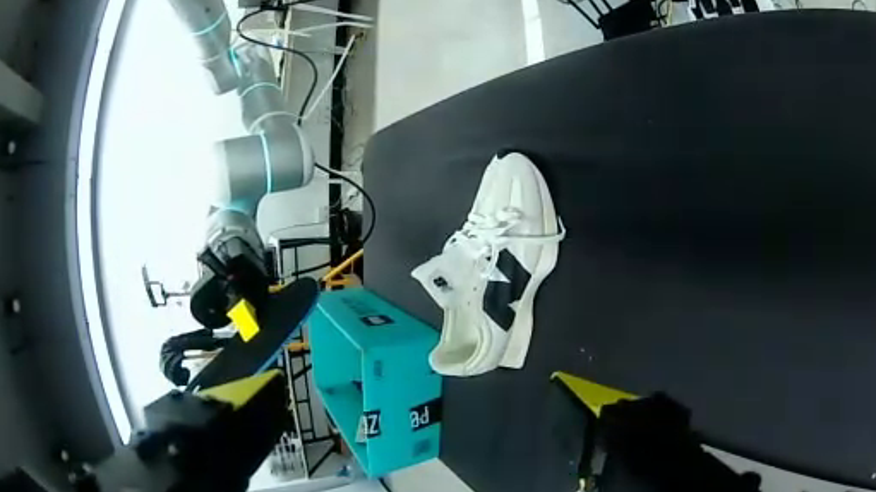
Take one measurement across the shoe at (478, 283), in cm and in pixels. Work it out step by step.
Real span ≈ 27.5 cm
Endpoints: (450, 374), (520, 155)
Span in the image = √((520 − 450)² + (374 − 155)²) = 230 px
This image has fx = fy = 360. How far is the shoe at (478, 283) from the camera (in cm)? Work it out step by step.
Distance from the camera = focal length × real span ÷ span in the image = 360 × 27.5 ÷ 230 = 43.0 cm
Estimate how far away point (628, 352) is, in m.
0.321
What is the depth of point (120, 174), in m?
2.382
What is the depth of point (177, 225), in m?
2.701
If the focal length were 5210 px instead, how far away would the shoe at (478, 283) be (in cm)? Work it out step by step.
Distance from the camera = focal length × real span ÷ span in the image = 5210 × 27.5 ÷ 230 = 622.9 cm
